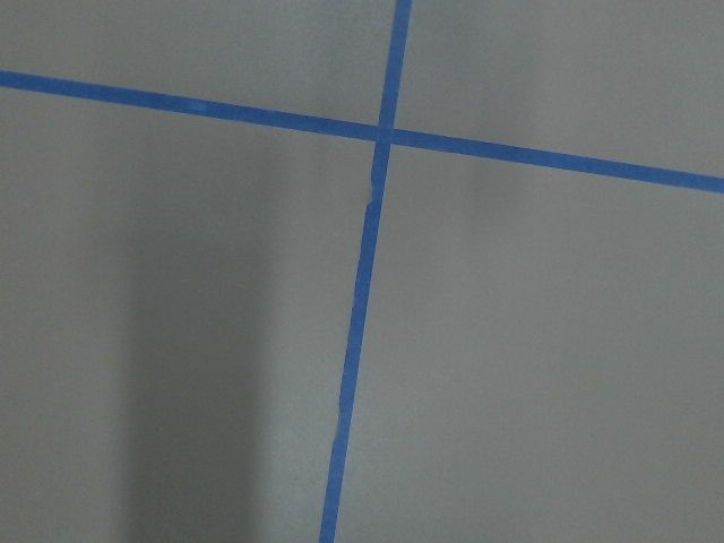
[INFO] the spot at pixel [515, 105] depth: 34.5 centimetres
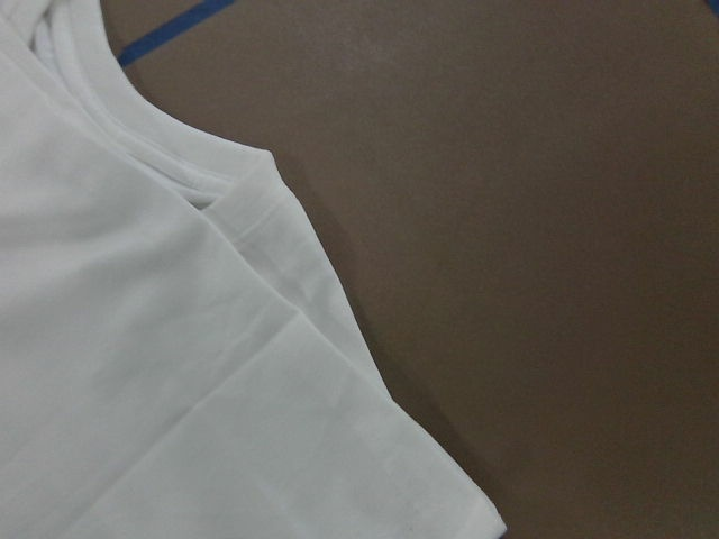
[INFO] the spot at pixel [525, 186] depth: 23.3 centimetres
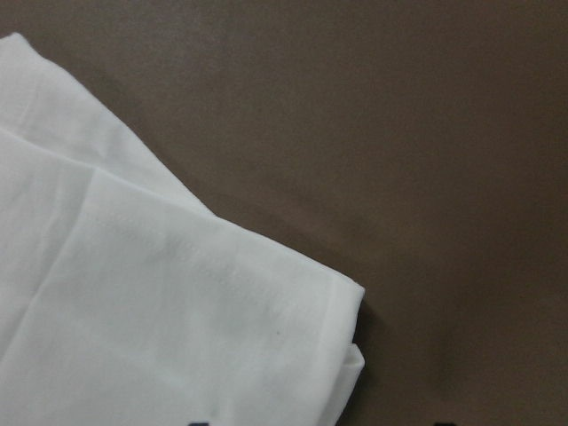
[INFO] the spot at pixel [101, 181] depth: 17.5 centimetres
